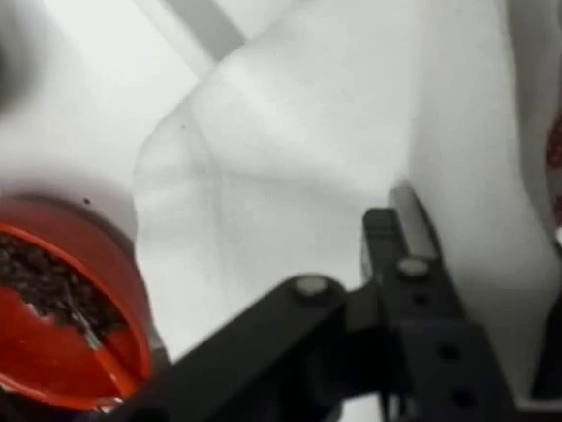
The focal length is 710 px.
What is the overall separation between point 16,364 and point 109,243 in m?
0.139

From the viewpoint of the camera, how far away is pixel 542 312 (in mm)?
127

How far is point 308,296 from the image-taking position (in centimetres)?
11.8

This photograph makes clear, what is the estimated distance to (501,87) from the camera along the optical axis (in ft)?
0.428

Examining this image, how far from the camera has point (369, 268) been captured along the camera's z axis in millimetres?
139

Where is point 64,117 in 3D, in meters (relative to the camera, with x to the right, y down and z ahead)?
(-0.117, -0.051, 0.390)

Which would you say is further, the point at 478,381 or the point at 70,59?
the point at 70,59

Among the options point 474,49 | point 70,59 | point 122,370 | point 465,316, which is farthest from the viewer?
point 122,370

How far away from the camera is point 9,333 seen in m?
0.513

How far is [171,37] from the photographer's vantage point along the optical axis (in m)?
0.313

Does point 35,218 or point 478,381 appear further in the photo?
point 35,218

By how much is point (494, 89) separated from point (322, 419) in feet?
0.222

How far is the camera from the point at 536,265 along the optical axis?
127 mm

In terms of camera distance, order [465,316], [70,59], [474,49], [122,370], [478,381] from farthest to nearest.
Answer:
[122,370]
[70,59]
[474,49]
[465,316]
[478,381]

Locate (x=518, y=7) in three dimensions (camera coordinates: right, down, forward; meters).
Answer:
(0.047, -0.040, 0.137)

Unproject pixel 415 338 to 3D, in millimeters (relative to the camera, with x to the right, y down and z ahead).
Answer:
(19, 18, 102)

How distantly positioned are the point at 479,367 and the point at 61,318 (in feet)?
1.408

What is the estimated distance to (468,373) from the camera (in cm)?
9.4

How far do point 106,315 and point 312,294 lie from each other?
372 millimetres

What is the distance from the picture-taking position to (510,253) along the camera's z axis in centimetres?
12.8

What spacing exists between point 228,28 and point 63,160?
14.7cm

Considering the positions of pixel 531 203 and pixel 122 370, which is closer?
pixel 531 203

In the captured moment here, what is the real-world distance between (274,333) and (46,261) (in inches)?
14.68
